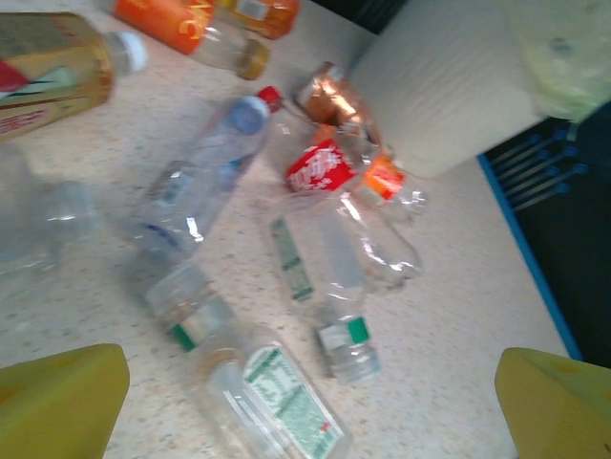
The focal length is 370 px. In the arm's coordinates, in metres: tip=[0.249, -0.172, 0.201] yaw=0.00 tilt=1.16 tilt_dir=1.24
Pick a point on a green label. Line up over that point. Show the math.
Green label: at (270, 373)
Going straight down, the gripper lands at: (125, 422)
Gap right in the picture: about 0.064 m
Gap up in the picture: about 0.027 m
Picture right, in the arm's axes = (cos(yaw), sin(yaw)) = (cos(0.00), sin(0.00)) = (1.000, 0.000)
Picture up, in the arm's axes = (-sin(yaw), cos(yaw)) = (0.000, 1.000)
Move = gap right * picture right + gap up * picture up = 0.064 * (1.000, 0.000) + 0.027 * (0.000, 1.000) = (0.064, 0.027) m
Target = tip + move = (0.249, -0.172) + (0.064, 0.027) = (0.313, -0.145) m
Distance to move = sqrt(0.064^2 + 0.027^2) = 0.069 m
Lined up to begin with (within 0.02 m)? 0.069 >= 0.02, so no
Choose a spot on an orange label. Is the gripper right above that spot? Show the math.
Orange label: at (385, 179)
Going straight down, the gripper lands at: (125, 422)
Gap right in the picture: about 0.198 m
Gap up in the picture: about 0.251 m
Picture right, in the arm's axes = (cos(yaw), sin(yaw)) = (cos(0.00), sin(0.00)) = (1.000, 0.000)
Picture up, in the arm's axes = (-sin(yaw), cos(yaw)) = (0.000, 1.000)
Move = gap right * picture right + gap up * picture up = 0.198 * (1.000, 0.000) + 0.251 * (0.000, 1.000) = (0.198, 0.251) m
Target = tip + move = (0.249, -0.172) + (0.198, 0.251) = (0.447, 0.079) m
Distance to move = sqrt(0.198^2 + 0.251^2) = 0.320 m
Lined up (within 0.02 m)? 0.320 >= 0.02, so no
